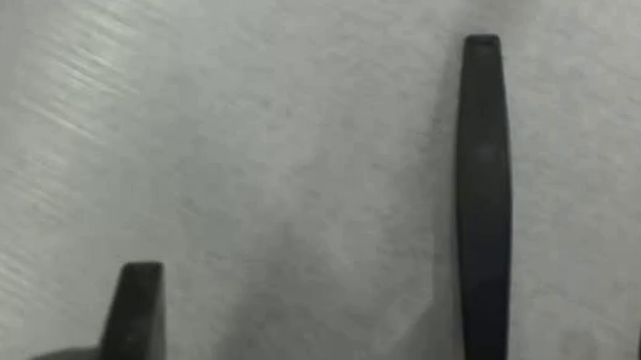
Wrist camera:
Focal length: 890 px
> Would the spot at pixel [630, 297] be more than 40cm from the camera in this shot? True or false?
false
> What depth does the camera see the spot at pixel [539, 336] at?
Estimated at 20.9cm.
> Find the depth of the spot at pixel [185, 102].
Somewhere near 20.8cm.
